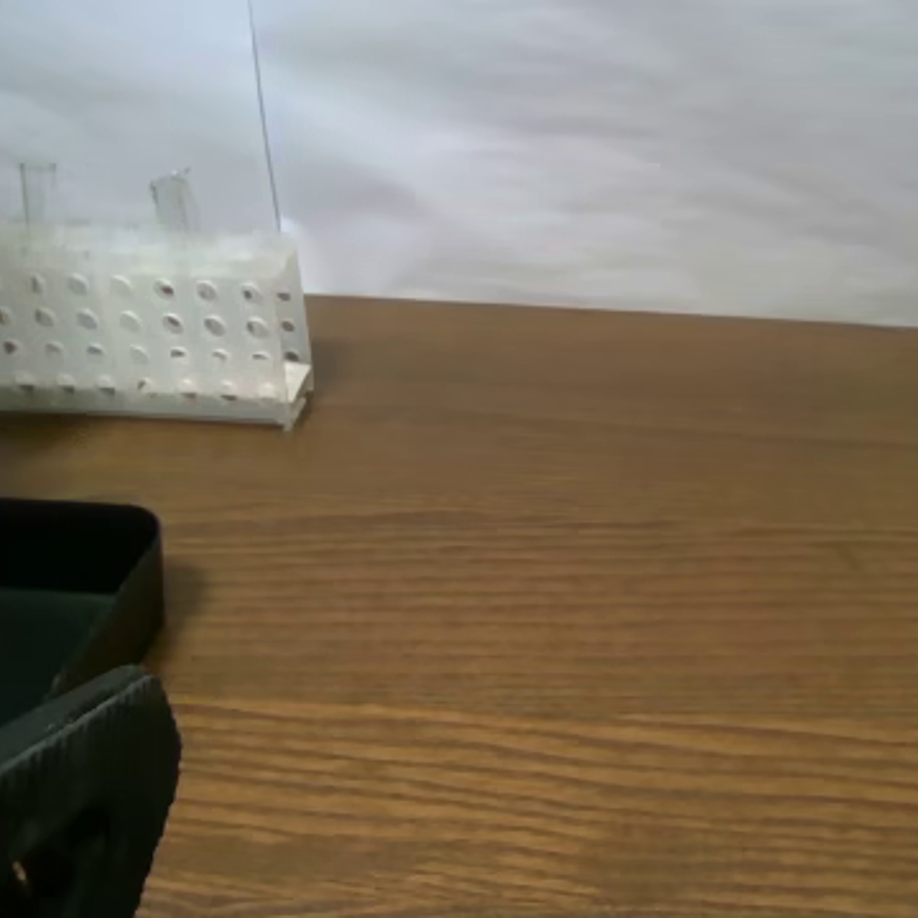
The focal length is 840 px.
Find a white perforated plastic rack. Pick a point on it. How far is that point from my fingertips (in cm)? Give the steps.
Where the fingertips would meet: pixel (577, 723), depth: about 9.9 cm
White perforated plastic rack: pixel (116, 320), depth: about 43.4 cm
Forward = object depth - fingertip depth = 43.4 - 9.9 = 33.5 cm
Right of the fingertips: about -24.0 cm
Down from the fingertips: about -10.7 cm
Straight-line distance = sqrt(forward^2 + right^2 + down^2) = sqrt(33.5^2 + (-24.0)^2 + (-10.7)^2) = 42.6 cm
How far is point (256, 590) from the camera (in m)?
0.356
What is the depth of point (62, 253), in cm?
42.5
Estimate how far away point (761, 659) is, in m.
0.338
